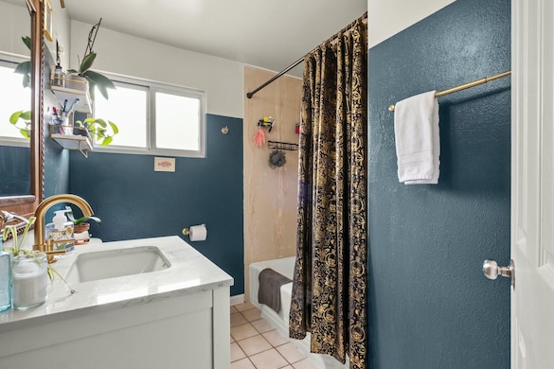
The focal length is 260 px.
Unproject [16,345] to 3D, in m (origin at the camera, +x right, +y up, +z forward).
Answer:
(-0.61, -0.38, 0.58)

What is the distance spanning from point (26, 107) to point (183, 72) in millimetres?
1583

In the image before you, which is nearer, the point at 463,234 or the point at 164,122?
the point at 463,234

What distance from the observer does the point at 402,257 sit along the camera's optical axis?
45.8 inches

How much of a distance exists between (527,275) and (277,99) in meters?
2.69

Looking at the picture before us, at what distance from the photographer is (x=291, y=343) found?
6.41 feet

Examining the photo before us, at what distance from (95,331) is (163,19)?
2116 millimetres

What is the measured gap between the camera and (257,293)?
2532 millimetres

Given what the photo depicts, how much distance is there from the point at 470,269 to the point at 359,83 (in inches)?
40.0

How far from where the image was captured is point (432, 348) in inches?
40.9

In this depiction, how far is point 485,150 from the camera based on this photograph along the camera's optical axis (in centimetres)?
90

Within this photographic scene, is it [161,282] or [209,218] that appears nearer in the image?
[161,282]

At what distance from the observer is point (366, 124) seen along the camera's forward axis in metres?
1.42

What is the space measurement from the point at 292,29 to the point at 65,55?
1.67 meters

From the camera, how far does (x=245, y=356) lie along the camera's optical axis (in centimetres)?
181

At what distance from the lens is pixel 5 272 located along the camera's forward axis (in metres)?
0.60

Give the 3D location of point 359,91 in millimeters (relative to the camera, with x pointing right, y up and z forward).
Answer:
(445, 504, 1420)

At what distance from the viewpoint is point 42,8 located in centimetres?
115

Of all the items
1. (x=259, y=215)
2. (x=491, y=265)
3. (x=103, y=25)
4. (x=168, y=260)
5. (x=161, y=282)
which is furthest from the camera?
(x=259, y=215)

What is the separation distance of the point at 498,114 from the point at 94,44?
2.62 meters

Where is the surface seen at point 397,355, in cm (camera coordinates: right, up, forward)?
(55, -79, 118)

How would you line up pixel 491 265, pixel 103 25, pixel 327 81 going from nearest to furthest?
pixel 491 265, pixel 327 81, pixel 103 25
